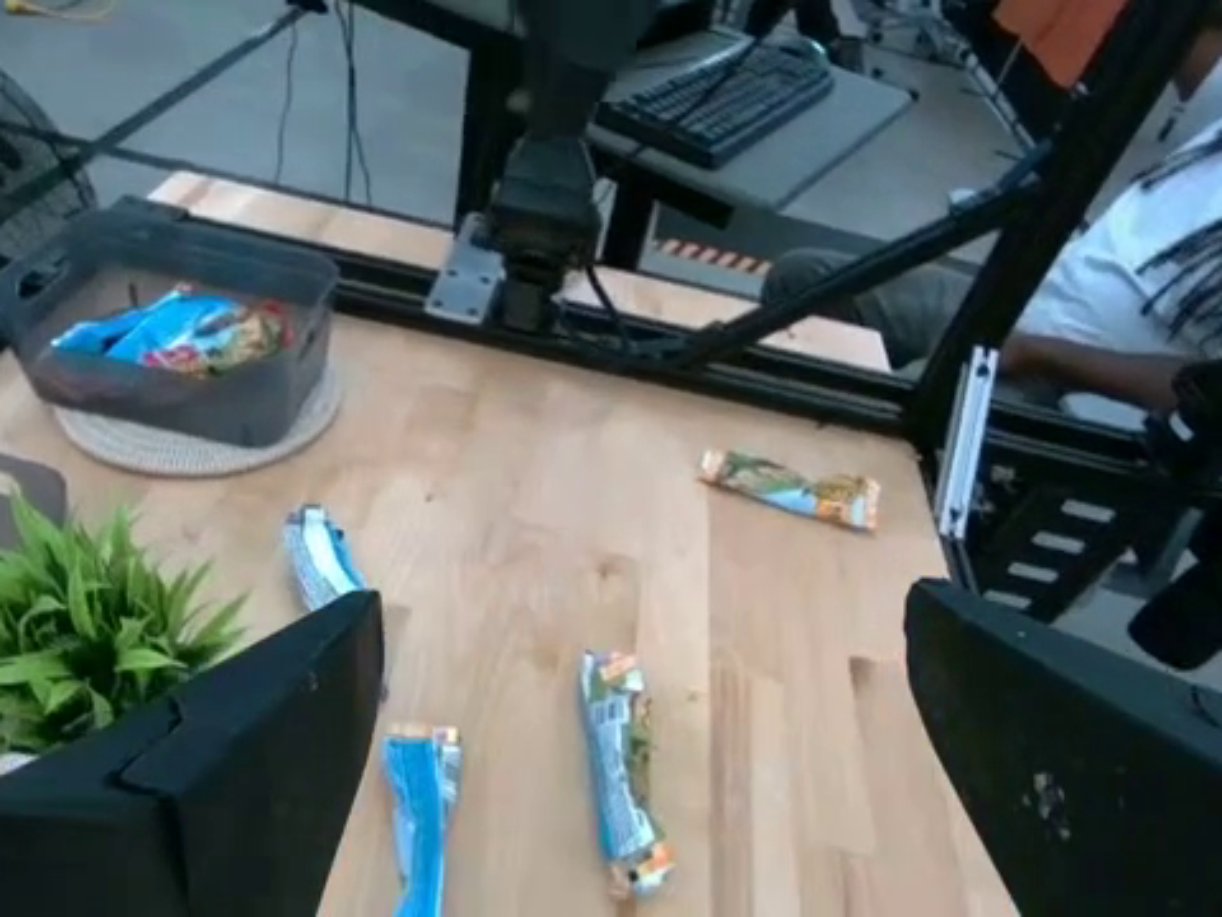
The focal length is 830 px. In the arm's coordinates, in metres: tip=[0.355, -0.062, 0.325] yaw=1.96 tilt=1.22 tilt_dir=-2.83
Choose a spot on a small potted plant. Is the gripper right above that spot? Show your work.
Small potted plant: at (64, 635)
Going straight down, the gripper lands: below the image
Offset right in the image ≈ -0.162 m
Offset up in the image ≈ 0.126 m
Image right, in the arm's axes = (cos(yaw), sin(yaw)) = (cos(1.96), sin(1.96)) = (-0.379, 0.925)
Image up, in the arm's axes = (-sin(yaw), cos(yaw)) = (-0.925, -0.379)
Move = offset right * image right + offset up * image up = -0.162 * (-0.379, 0.925) + 0.126 * (-0.925, -0.379) = (-0.055, -0.198) m
Target = tip + move = (0.355, -0.062) + (-0.055, -0.198) = (0.300, -0.260) m
Length of the move = sqrt((-0.055)^2 + (-0.198)^2) = 0.205 m
Lined up (within 0.02 m)? 0.205 >= 0.02, so no
